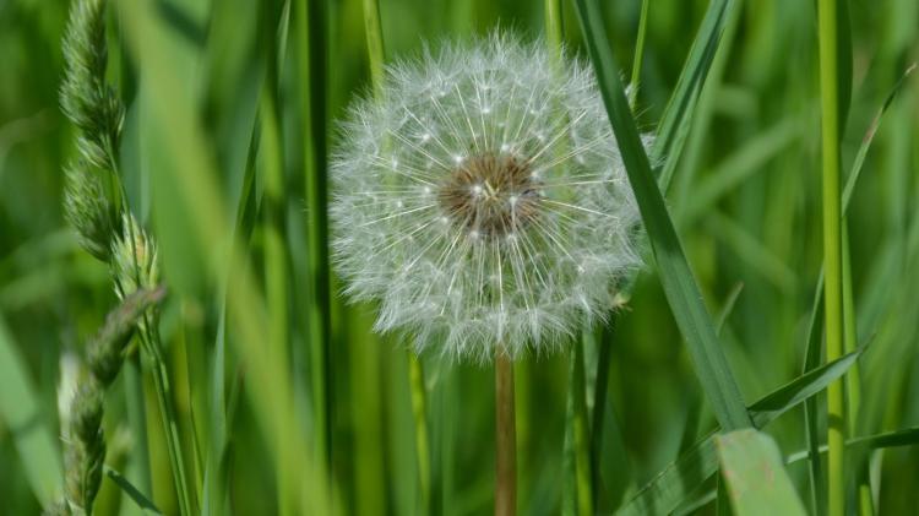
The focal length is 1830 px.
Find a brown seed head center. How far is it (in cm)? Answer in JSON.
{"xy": [490, 195], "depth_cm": 27.0}
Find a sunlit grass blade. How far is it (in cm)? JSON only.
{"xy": [800, 389], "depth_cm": 22.5}
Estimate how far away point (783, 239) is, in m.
0.383
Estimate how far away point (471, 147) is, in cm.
27.7
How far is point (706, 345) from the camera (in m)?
0.215
